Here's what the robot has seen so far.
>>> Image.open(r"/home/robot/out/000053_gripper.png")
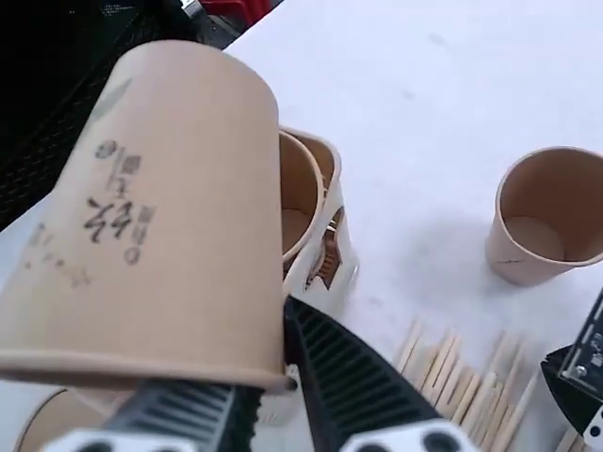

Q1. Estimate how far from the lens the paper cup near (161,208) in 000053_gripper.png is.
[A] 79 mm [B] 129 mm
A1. B

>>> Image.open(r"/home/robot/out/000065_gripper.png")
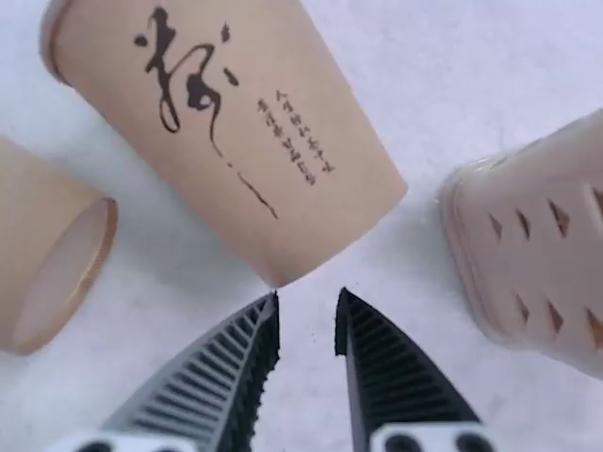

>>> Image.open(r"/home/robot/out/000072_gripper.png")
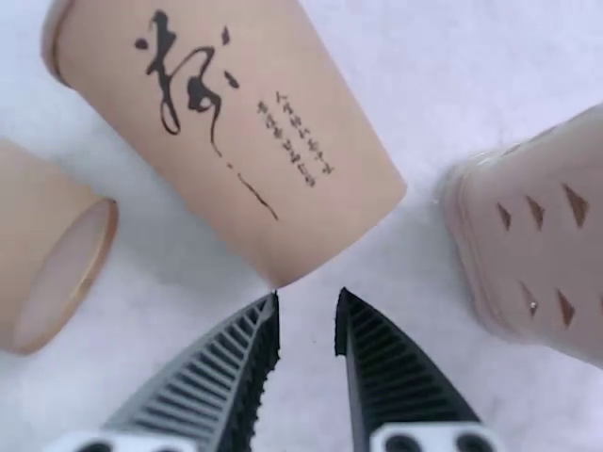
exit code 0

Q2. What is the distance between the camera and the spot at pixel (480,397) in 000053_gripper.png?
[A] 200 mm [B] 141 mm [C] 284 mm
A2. C

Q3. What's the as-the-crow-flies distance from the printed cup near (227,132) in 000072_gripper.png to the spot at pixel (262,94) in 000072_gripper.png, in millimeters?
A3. 12 mm.

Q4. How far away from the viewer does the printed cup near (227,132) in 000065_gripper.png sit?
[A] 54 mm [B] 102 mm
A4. B

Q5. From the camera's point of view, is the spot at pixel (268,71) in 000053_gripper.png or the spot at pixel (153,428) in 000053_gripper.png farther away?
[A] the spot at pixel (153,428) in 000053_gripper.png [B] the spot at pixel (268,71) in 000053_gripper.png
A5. B

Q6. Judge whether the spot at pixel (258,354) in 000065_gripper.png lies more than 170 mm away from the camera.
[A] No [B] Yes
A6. A

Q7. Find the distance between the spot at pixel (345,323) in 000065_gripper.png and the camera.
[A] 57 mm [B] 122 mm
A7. B

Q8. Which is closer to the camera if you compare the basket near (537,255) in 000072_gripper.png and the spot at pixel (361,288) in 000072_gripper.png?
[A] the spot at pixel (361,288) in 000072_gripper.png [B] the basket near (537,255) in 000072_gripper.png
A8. B

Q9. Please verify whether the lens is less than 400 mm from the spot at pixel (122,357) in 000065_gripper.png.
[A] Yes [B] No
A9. A

